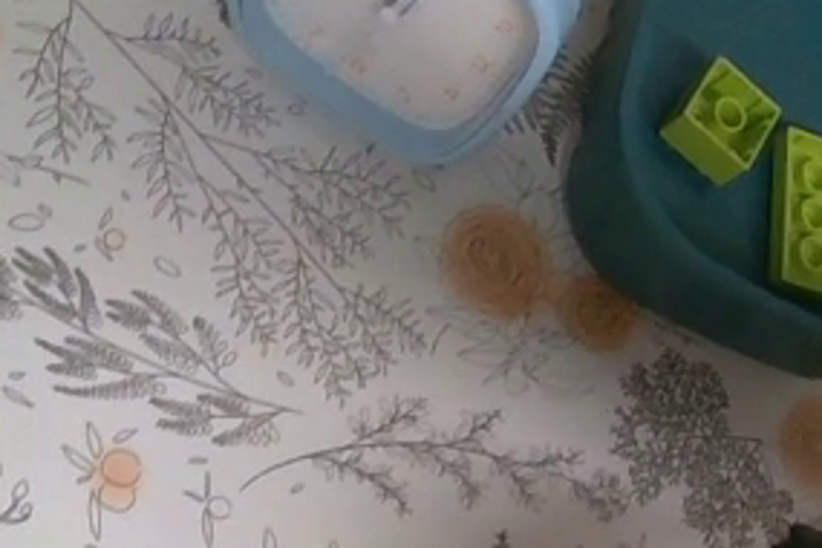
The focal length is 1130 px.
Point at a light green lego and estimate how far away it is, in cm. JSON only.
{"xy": [725, 122], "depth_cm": 41.8}
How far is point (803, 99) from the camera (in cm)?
45.6
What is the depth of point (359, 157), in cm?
36.8
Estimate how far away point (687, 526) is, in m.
0.400
